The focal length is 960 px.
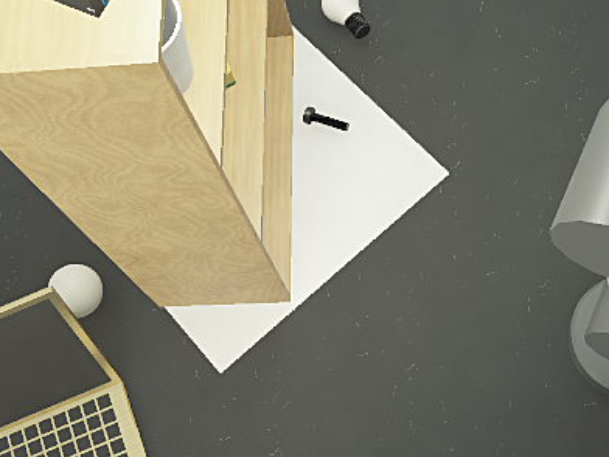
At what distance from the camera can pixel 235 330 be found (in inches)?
46.14

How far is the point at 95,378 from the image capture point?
1.141 m

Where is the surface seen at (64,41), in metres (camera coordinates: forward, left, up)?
(0.667, 0.167, 0.130)

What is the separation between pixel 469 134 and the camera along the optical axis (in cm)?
122.2

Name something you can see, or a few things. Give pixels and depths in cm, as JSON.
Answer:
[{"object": "laptop", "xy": [2, 456], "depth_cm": 114.6}, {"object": "bulb", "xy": [345, 10], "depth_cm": 126.8}, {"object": "ball", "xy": [78, 288], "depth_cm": 115.6}]

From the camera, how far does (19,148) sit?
2.545 feet

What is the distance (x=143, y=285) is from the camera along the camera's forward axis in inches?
43.86

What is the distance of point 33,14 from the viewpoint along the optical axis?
679 mm

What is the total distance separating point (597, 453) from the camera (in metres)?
1.062

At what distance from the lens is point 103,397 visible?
1154 mm
